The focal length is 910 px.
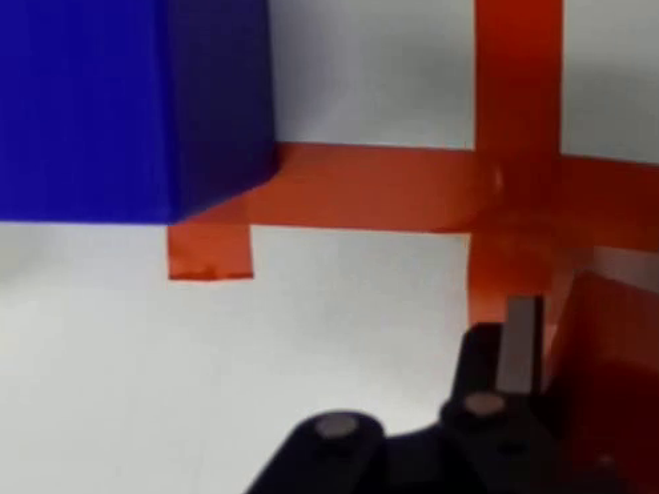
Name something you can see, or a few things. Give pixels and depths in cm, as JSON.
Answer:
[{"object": "tape grid", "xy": [521, 25], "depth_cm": 18.0}]

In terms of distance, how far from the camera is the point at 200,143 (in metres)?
0.159

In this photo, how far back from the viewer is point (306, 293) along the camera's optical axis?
0.204 meters

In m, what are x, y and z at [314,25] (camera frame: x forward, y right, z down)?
(0.190, -0.002, -0.045)

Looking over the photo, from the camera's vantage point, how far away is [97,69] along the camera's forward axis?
14.9 centimetres

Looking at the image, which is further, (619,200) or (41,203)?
(619,200)

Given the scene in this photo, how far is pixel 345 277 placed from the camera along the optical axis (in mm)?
201

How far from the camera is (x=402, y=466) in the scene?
0.396 feet

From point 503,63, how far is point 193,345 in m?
0.093

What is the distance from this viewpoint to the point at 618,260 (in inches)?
7.30

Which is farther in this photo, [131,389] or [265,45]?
[131,389]

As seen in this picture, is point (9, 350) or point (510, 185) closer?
point (510, 185)

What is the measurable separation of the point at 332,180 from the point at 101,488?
0.302ft

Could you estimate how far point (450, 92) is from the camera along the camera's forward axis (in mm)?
186

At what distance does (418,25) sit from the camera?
18.5cm

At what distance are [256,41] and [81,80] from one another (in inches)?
1.72

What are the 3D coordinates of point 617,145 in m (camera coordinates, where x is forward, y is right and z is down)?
(0.180, 0.059, -0.021)
